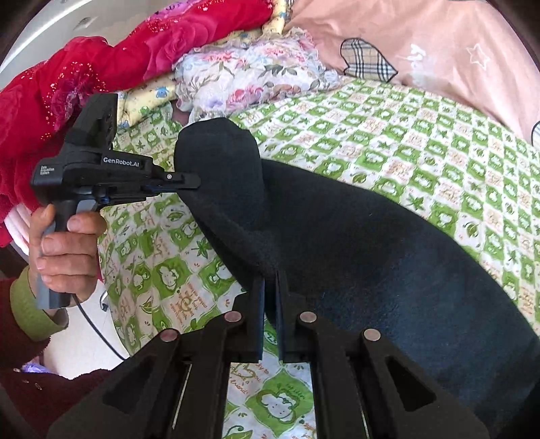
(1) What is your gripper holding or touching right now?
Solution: My gripper's tips are touching a piece of dark cloth.
(2) How far is the spot at pixel (298,372) from where the picture was taken? Measure in mm.
Solution: approximately 120mm
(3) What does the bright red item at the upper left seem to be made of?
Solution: Soft fabric
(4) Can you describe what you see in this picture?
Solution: A long dark piece of cloth lies on a green and white patterned sheet, with black gripper fingers reaching in from the bottom and a hand holding a black pistol-shaped device at the left.
(5) Guess how far the spot at pixel (251,391) is from the lens. Measure in mm.
Solution: approximately 115mm
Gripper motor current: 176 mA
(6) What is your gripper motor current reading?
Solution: 176 mA
